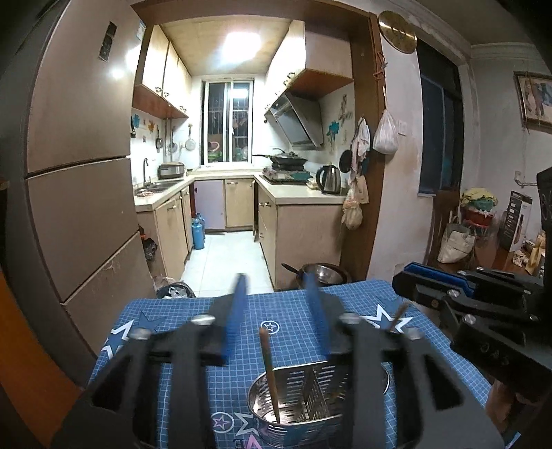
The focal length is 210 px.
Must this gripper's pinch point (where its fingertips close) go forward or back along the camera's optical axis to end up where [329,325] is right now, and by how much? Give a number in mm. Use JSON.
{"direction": "back", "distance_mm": 56}

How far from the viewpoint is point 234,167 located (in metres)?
3.006

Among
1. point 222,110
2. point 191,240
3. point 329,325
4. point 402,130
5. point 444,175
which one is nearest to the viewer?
point 329,325

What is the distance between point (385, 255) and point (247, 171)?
205.1 centimetres

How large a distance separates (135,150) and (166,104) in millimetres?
567

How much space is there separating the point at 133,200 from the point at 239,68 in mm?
2564

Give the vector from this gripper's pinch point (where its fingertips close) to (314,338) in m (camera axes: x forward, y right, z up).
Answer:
(0.263, 0.077, -0.192)

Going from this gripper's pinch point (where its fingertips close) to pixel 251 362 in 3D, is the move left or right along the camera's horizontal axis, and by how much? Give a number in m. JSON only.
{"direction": "left", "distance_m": 0.048}

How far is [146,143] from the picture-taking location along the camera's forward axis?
78.20 inches

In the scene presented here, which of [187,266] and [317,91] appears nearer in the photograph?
[317,91]

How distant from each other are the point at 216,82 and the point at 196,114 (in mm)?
597

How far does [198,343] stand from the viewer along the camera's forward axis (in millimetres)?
64

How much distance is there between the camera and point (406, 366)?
0.049 metres

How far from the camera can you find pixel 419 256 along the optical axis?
1413 millimetres

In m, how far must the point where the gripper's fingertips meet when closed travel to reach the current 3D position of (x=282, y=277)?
1.479

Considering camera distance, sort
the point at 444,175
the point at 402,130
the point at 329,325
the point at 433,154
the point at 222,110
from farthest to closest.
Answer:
the point at 222,110, the point at 444,175, the point at 433,154, the point at 402,130, the point at 329,325

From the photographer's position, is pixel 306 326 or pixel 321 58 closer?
pixel 306 326

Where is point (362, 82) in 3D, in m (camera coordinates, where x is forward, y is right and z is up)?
(1.035, 0.542, 0.932)

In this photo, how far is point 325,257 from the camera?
1.556m

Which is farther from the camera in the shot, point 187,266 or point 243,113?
point 243,113

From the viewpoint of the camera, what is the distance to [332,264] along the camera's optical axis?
1496 mm

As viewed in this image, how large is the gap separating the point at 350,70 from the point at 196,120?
2.317m

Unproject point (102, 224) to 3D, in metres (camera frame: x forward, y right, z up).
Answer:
(0.550, -0.604, 0.014)

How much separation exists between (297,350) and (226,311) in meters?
0.350

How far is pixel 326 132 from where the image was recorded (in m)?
1.746

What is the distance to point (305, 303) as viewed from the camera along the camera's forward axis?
50.6 cm

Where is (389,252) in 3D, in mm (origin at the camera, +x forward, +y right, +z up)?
(1305, 767, -166)
